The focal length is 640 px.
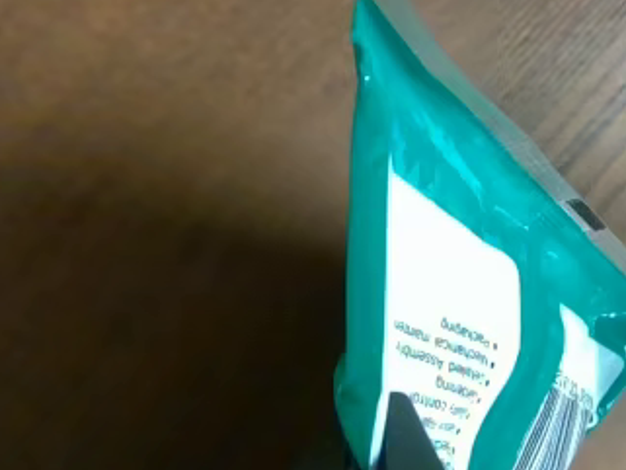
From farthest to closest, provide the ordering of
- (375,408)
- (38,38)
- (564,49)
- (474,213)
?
(564,49), (38,38), (474,213), (375,408)

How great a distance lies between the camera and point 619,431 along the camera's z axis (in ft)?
0.665

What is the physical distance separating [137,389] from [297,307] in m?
0.047

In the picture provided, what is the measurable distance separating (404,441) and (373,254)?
0.079ft

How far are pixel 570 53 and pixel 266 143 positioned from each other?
100mm

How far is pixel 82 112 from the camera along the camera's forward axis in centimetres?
16.9

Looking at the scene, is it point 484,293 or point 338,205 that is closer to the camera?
point 484,293

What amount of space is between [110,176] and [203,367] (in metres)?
0.057

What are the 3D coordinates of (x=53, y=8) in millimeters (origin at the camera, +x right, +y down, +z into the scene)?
(-66, -58, 166)

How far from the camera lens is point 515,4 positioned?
7.37 inches

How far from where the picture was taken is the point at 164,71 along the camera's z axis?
17.2 cm

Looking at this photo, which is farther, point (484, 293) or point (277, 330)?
point (277, 330)

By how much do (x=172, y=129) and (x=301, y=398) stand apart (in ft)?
0.272

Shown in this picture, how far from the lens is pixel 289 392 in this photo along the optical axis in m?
0.183

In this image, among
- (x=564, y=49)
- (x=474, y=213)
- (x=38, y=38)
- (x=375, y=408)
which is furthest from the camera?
(x=564, y=49)

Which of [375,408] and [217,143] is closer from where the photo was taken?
[375,408]

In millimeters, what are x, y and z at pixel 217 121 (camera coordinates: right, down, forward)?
(-26, -31, 175)

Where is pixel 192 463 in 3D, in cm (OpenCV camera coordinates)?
(-3.3, 6.2, 18.0)

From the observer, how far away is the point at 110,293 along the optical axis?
6.82 inches

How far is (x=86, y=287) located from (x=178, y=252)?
2.5 cm

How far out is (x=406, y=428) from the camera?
8.2 cm

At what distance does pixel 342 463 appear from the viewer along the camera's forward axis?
7.5 centimetres

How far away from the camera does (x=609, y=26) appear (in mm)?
193
